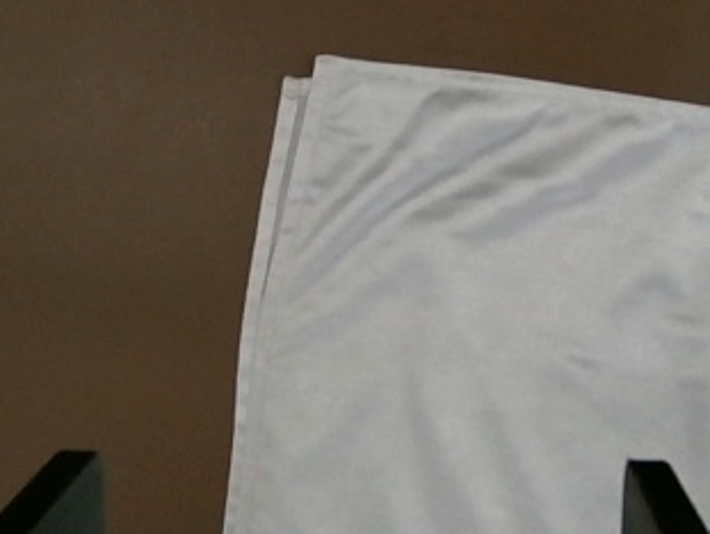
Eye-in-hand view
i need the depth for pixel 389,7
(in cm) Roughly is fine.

~51 centimeters.

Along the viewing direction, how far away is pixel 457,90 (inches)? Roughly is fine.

~20 inches.

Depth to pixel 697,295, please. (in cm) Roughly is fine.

~49 centimeters.

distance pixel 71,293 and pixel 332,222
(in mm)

~165 millimeters.

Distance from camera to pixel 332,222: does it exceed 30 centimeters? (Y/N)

Y.

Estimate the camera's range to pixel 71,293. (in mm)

~552 millimeters.

